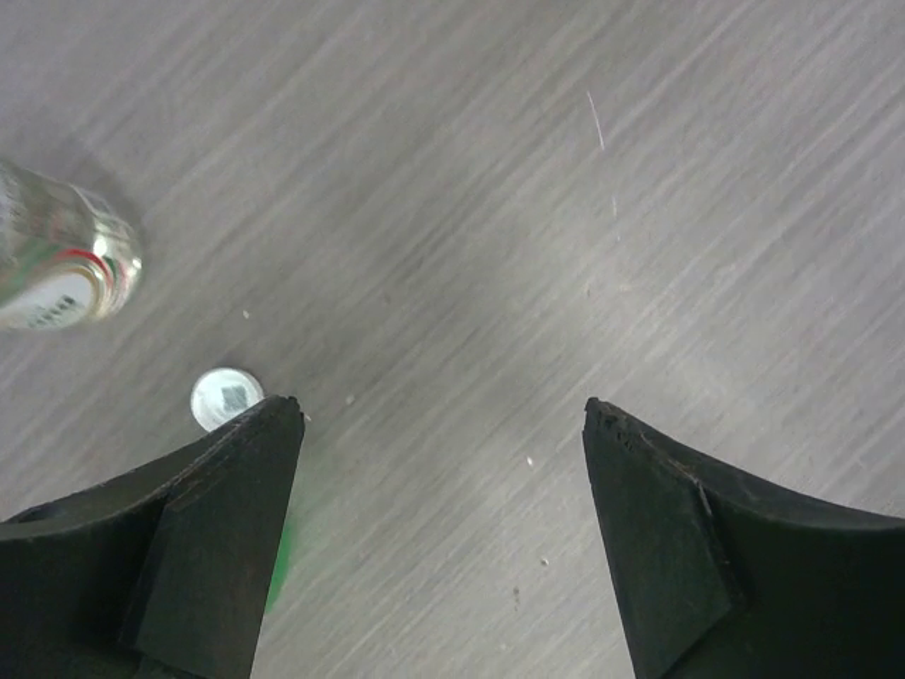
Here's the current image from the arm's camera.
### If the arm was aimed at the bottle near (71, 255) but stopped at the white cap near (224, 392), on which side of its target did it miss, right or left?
Right.

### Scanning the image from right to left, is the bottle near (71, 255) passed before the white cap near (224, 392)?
No.

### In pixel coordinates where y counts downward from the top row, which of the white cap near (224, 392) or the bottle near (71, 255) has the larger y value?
The white cap.

